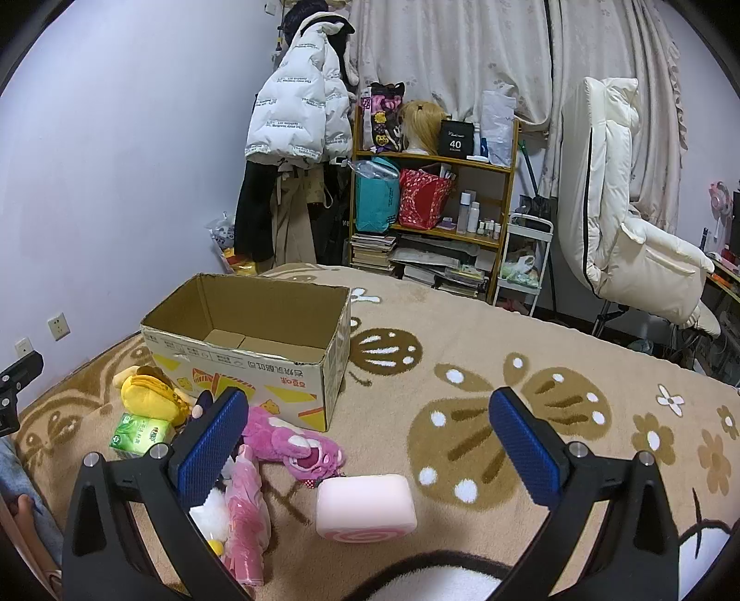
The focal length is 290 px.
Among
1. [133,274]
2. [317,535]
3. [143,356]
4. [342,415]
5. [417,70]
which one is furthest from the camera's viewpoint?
[417,70]

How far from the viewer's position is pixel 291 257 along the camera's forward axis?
4.345 ft

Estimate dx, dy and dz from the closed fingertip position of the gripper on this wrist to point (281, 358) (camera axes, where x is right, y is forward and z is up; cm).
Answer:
(-8.0, 11.8, -1.0)

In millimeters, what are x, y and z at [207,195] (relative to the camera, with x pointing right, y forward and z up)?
(-773, 1133, 530)

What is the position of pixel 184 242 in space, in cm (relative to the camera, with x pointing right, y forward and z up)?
(-86.1, 110.6, 29.9)

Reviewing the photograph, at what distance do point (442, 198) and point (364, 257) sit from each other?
0.45 metres

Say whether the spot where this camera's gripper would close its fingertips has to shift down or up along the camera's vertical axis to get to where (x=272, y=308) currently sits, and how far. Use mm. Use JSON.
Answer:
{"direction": "up", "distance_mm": 34}

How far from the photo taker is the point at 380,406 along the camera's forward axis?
0.34 m

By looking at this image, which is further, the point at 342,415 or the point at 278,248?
the point at 278,248

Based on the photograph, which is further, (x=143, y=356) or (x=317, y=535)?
(x=143, y=356)

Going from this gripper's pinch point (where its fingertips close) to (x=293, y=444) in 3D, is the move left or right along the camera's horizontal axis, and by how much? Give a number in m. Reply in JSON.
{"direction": "left", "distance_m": 0.067}

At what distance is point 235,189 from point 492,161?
1.22m

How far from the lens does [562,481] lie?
53mm

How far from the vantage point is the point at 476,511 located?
215mm

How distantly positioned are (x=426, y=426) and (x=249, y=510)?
21.9 centimetres

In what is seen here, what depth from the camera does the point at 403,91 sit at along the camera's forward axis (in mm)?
973

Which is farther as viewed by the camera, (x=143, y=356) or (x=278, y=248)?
(x=278, y=248)

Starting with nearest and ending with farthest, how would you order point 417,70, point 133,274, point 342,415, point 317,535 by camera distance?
point 317,535
point 342,415
point 133,274
point 417,70

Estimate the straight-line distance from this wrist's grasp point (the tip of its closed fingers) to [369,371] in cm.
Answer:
27.5

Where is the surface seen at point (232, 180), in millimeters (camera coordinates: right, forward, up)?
(-693, 1227, 642)

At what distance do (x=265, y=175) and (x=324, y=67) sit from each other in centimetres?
55.5

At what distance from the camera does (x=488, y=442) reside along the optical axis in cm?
28.9

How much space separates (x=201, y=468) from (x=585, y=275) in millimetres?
953

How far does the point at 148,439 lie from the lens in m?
0.21

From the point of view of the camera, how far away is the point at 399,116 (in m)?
1.07

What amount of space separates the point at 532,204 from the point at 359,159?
0.76 m

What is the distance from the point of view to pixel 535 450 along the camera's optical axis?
0.07 meters
